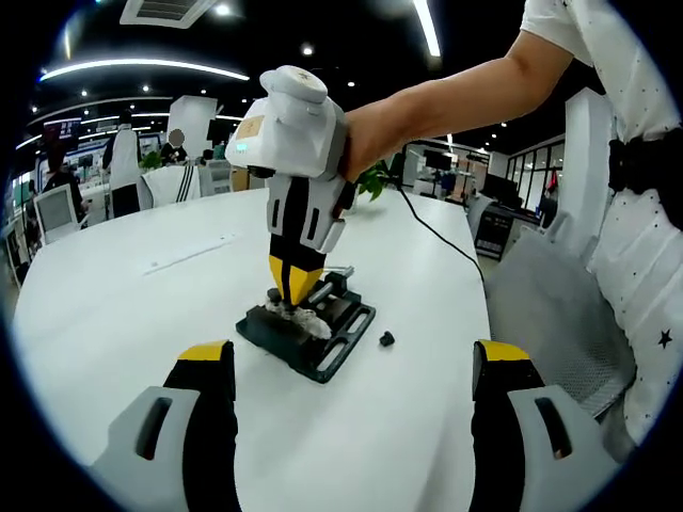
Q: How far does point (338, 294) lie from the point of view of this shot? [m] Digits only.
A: 0.322
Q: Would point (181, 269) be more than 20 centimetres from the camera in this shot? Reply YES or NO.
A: YES.
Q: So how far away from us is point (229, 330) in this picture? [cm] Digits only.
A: 24.6
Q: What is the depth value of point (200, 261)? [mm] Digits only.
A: 386
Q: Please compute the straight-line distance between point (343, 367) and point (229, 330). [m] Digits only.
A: 0.151
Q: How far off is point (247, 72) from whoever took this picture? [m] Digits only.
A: 3.299
